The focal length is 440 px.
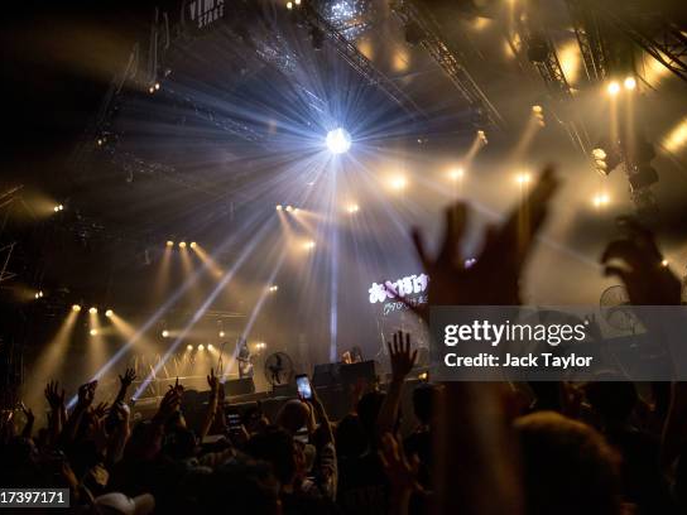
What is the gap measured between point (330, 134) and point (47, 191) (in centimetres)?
701

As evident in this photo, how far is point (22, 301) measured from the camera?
10.9m

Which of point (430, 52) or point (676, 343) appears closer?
point (676, 343)

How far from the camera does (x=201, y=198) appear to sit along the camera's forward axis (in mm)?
13564

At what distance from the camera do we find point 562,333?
3206 millimetres

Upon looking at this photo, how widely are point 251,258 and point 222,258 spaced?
123 cm

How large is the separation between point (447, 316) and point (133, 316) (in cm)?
1599

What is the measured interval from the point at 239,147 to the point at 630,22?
8.73 m

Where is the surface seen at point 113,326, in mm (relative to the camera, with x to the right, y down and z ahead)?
(-7711, 2307, 15037)

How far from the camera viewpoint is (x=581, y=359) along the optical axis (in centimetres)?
273

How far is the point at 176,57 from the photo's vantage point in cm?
811

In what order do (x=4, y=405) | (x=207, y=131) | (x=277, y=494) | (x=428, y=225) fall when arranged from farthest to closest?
(x=428, y=225), (x=207, y=131), (x=4, y=405), (x=277, y=494)

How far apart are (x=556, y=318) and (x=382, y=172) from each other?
1069 cm

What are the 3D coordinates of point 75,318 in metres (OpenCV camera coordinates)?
(-8.09, 1.85, 13.59)

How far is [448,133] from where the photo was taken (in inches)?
448

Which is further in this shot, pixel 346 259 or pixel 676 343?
pixel 346 259

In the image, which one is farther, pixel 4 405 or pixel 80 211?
pixel 80 211

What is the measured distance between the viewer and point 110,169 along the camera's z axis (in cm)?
1065

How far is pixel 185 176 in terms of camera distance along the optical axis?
11887mm

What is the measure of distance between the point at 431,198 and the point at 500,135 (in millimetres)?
3948

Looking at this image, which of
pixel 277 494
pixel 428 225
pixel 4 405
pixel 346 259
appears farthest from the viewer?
pixel 346 259

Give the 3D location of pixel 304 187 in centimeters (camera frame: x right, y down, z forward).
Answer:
(-130, -238, 1501)

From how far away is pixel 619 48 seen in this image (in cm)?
671
